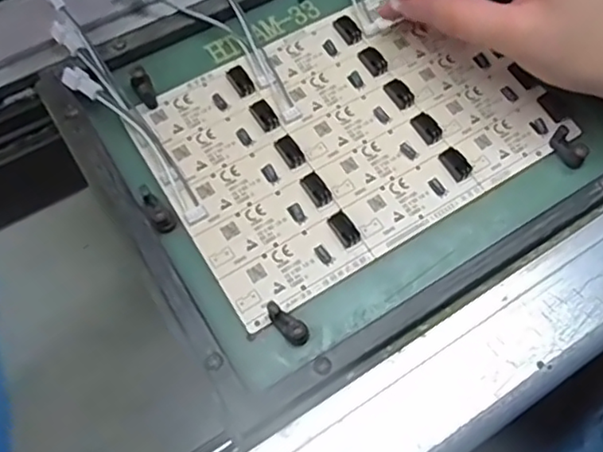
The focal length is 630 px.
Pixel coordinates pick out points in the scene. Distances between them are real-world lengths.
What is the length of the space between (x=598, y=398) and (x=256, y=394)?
508mm

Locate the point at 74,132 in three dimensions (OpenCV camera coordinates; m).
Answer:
(-0.106, -0.044, 0.308)

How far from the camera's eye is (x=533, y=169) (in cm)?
30.3

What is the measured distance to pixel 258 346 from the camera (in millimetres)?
272

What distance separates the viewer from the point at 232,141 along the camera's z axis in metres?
0.311

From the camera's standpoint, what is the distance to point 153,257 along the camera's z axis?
0.914ft

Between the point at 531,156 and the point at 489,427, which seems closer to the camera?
the point at 489,427

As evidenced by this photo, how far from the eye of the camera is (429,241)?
29.0cm

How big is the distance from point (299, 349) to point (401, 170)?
0.100 meters

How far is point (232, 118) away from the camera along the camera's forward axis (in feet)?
1.038

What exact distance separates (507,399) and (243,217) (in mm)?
141

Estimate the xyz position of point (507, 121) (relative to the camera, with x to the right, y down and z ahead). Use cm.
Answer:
(10.6, -5.4, 31.3)

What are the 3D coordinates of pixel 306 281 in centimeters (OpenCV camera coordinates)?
(0.3, 2.5, 28.3)

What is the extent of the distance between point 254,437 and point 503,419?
0.101 meters

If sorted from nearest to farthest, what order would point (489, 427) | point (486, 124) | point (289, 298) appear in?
point (489, 427) < point (289, 298) < point (486, 124)

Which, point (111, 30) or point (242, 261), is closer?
point (242, 261)

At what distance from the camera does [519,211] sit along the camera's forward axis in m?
0.294

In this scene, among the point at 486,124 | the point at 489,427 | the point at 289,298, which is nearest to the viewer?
the point at 489,427

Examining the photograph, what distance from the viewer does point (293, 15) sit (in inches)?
13.48

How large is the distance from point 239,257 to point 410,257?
0.257ft

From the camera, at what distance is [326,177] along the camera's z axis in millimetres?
302

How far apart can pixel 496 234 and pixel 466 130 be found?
58 mm

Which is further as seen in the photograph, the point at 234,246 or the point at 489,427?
the point at 234,246
